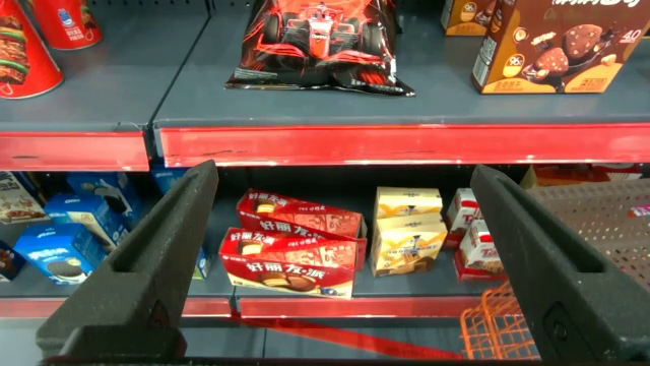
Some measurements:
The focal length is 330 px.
how far away is the surface at (445, 34) from the surface at (435, 96)

17.3 cm

Estimate the real-world distance between the surface at (309, 89) and the surface at (286, 306).

45.7 cm

How far would I have to move to get from the surface at (338, 75) to the surface at (174, 53) in a straight line?

24.0 cm

Tell me the distance between the camera and the surface at (338, 75).

36.7 cm

Give me the range from the camera to the surface at (174, 53).

44.5 cm

I'd like the distance from the camera to the surface at (309, 89).

39.3 cm

